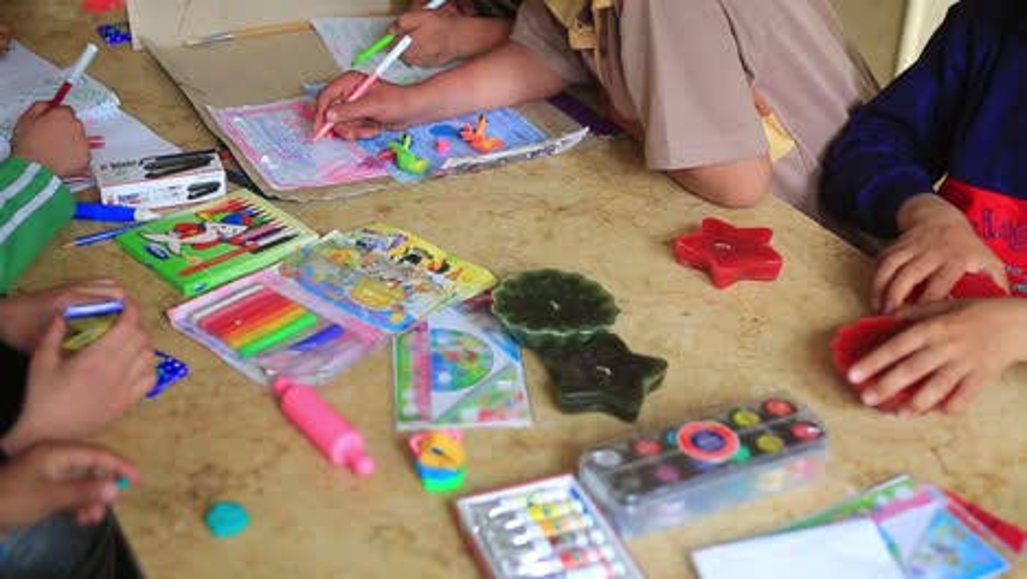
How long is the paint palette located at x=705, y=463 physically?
approximately 0.7 feet

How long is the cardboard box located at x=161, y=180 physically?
approximately 0.4 feet

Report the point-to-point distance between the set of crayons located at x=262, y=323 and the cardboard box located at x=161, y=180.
approximately 0.9 feet

